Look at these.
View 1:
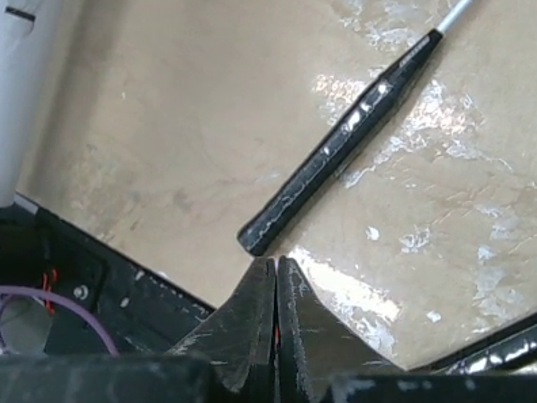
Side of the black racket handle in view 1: right.
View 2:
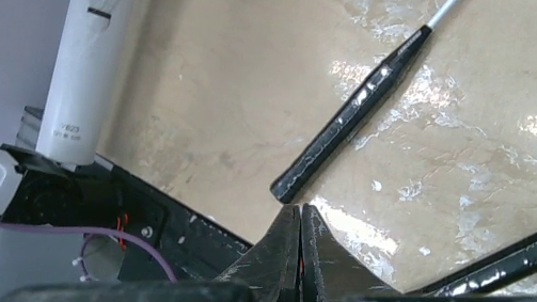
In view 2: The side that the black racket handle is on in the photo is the right.
